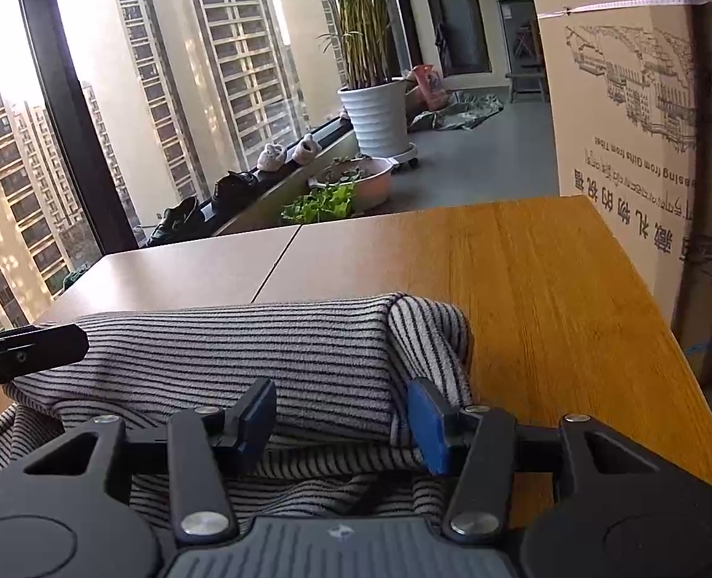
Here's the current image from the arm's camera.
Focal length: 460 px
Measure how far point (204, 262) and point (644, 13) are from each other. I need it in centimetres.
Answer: Just about 66.6 cm.
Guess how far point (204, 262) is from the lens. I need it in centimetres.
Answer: It's roughly 41.6 cm from the lens.
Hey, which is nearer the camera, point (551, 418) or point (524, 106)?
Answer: Point (551, 418).
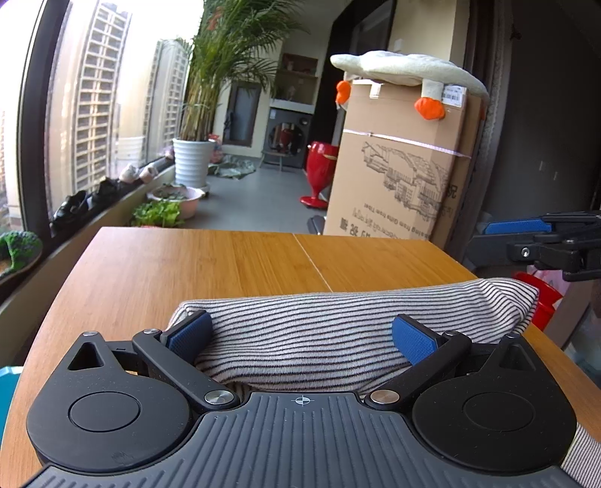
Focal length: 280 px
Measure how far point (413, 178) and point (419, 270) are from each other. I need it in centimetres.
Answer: Just about 51.7 cm.
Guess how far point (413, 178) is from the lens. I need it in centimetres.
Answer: It's roughly 79.4 cm from the lens.
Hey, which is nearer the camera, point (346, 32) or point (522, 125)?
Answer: Point (522, 125).
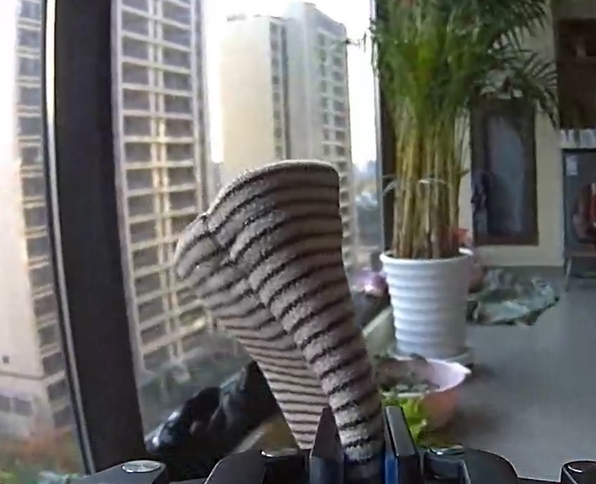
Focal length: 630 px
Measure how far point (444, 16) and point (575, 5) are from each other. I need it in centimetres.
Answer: Just about 232.0 cm.
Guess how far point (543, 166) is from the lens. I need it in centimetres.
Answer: It's roughly 389.0 cm from the lens.
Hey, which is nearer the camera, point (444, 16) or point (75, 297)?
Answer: Point (75, 297).
